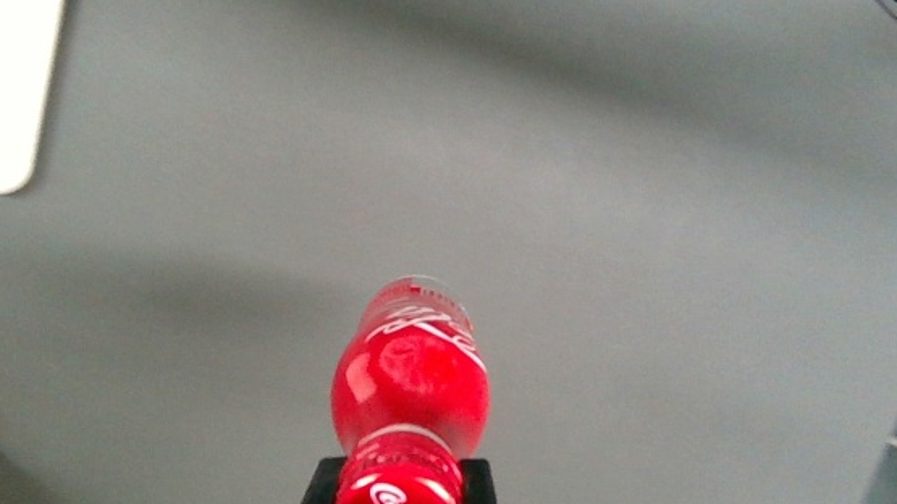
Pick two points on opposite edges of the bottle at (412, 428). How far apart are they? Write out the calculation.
True size ~ 4.4 cm
Edge pixels: (335, 428), (484, 428)
Size in pixels = 484 - 335 = 149 px
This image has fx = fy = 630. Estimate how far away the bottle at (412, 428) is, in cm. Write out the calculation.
Distance = focal length * true size / size in pixels = 630 * 4.4 / 149 = 18.6 cm
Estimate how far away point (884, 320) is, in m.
0.69
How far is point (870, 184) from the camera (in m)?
0.66
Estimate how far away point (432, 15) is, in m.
0.58
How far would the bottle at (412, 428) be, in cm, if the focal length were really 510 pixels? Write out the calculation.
Distance = focal length * true size / size in pixels = 510 * 4.4 / 149 = 15.1 cm
